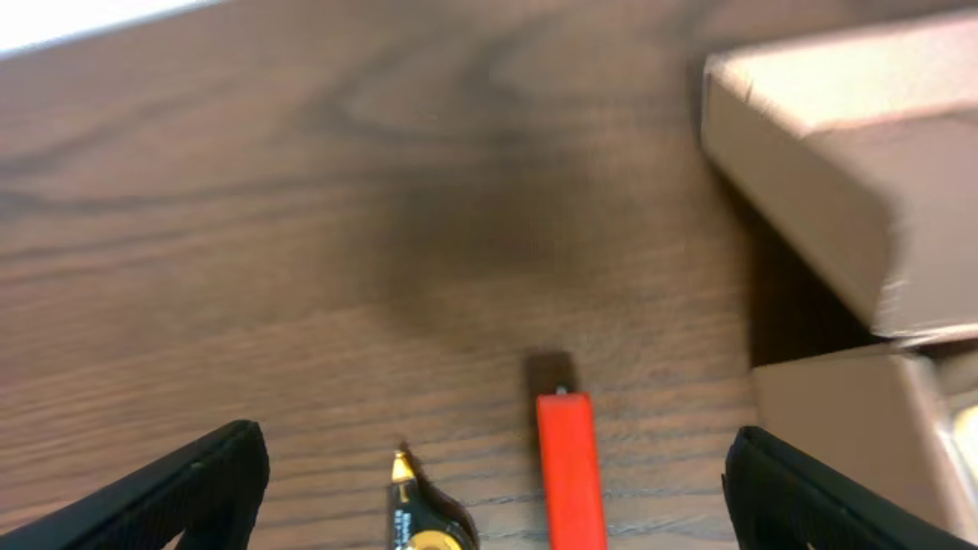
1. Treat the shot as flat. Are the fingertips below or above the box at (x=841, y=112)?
Below
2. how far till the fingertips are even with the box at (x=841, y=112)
Around 0.164 m
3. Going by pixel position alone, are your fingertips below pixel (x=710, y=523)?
No
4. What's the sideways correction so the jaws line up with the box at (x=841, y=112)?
Right: 0.159 m
